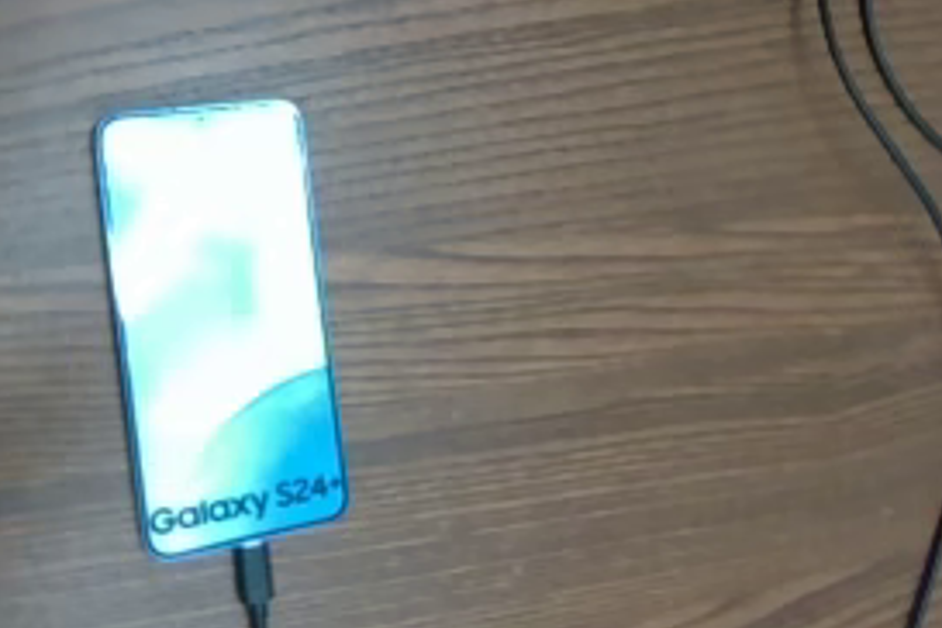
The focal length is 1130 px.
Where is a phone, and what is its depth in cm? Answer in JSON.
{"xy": [201, 163], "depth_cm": 40.8}
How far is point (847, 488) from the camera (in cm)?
52.5
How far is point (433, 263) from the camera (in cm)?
45.1
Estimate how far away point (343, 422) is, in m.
0.430
